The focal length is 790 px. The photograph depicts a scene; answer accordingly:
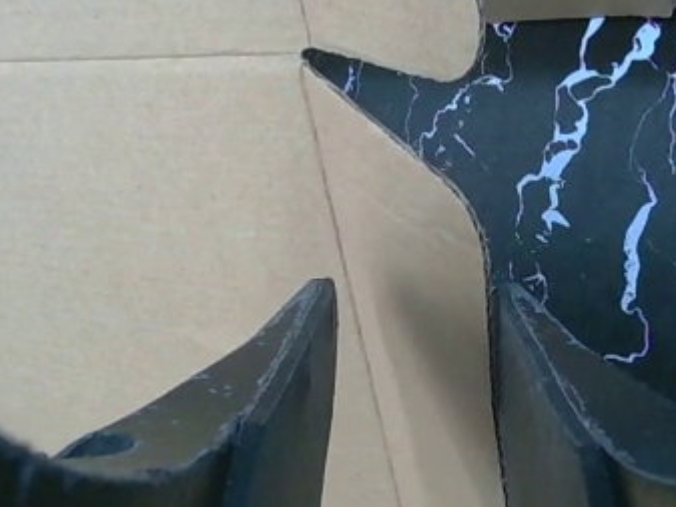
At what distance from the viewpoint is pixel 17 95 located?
0.634ft

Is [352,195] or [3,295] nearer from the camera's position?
[352,195]

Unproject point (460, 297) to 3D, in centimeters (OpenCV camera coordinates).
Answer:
(2.4, 0.9, 15.6)

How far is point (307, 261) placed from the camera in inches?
7.10

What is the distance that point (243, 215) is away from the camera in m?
0.181

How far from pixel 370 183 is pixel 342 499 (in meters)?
0.110

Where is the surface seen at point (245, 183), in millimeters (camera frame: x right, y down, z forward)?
(-20, -16, 176)

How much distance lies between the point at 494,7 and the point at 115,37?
0.839 ft

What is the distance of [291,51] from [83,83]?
0.188ft

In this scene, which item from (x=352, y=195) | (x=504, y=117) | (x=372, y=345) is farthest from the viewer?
(x=504, y=117)

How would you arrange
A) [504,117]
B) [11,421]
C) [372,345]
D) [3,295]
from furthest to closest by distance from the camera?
[504,117] → [11,421] → [3,295] → [372,345]

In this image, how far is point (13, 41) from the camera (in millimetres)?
184

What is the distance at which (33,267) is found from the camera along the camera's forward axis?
230mm

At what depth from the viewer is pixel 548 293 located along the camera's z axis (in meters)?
0.328

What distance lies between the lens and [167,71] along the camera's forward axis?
0.551 ft

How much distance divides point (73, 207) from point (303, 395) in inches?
4.81

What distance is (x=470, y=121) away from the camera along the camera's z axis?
0.378 m

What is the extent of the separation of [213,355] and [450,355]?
75mm

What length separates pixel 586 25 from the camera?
364mm

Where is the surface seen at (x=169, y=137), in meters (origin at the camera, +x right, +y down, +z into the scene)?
(-0.037, -0.026, 0.178)

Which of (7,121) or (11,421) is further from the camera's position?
(11,421)

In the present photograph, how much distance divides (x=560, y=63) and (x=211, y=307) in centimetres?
23.4

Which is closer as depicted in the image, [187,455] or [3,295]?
[187,455]
